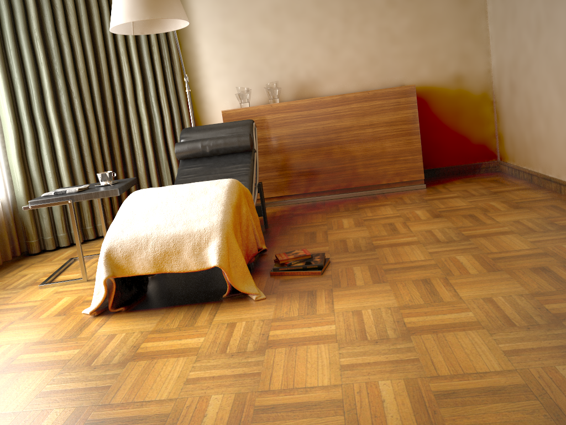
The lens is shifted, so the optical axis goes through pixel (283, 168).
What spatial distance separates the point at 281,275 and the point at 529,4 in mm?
2744

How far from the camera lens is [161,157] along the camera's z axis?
4362 millimetres

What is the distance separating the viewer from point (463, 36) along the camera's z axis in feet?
14.6

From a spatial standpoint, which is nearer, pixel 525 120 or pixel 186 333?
pixel 186 333

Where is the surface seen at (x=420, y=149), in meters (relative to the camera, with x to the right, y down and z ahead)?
(1.18, -0.16, 4.19)

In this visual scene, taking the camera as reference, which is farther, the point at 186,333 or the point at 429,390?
the point at 186,333

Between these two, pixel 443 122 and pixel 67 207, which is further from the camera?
pixel 443 122

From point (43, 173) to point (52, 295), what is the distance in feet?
4.45

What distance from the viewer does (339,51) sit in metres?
4.55

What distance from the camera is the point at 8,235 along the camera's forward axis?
357 cm

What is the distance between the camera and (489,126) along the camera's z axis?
4548mm

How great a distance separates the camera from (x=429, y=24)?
4463 mm

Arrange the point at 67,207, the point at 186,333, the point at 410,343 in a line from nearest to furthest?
the point at 410,343 → the point at 186,333 → the point at 67,207

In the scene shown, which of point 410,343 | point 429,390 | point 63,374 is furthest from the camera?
point 63,374

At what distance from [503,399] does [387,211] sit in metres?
2.31

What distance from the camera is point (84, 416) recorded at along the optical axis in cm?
151

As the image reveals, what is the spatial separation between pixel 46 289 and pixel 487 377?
242cm

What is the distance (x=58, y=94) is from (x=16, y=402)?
2662 millimetres

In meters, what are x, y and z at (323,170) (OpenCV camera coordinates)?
(0.35, 0.02, 4.27)

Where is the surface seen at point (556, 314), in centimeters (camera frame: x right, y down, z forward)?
(98, 52, 175)

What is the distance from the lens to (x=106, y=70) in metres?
4.04

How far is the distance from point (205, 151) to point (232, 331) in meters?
1.79

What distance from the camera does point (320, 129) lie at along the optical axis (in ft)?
13.8
